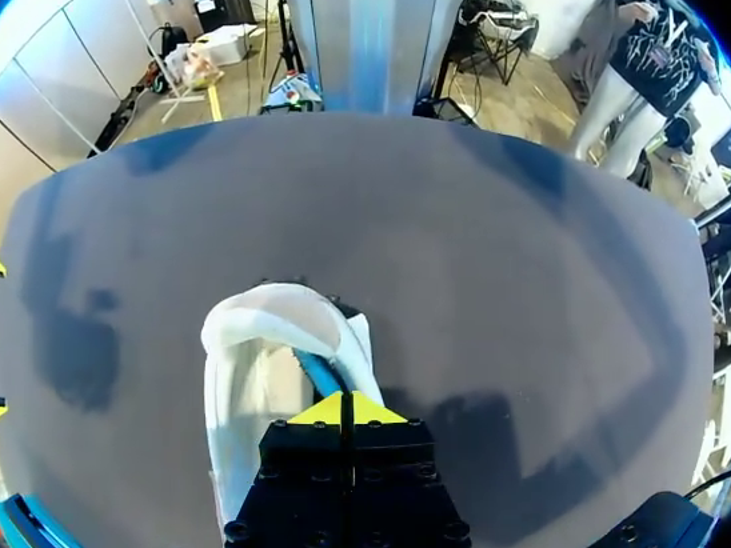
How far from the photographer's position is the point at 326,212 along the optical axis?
23.4cm

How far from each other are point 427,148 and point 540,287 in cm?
17.2

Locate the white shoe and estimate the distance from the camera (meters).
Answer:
[266, 359], 0.119 meters

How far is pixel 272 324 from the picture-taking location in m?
0.09

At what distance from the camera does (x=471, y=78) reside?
1452mm

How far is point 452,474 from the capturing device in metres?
0.17

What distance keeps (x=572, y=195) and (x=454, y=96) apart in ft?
4.87

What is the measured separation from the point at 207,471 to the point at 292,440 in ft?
0.59

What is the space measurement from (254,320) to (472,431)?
0.620 feet

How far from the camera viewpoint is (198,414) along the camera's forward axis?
17.8 centimetres

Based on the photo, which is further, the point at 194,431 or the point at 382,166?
the point at 382,166

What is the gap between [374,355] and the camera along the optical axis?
0.655ft

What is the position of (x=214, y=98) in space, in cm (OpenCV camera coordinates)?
(-92.5, -112.5, 133.0)

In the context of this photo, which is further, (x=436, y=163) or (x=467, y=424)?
(x=436, y=163)

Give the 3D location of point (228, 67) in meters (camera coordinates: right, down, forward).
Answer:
(-0.953, -1.519, 1.454)

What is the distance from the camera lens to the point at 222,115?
4.177ft

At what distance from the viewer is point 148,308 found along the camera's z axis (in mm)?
202

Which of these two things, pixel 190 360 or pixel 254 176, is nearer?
pixel 190 360
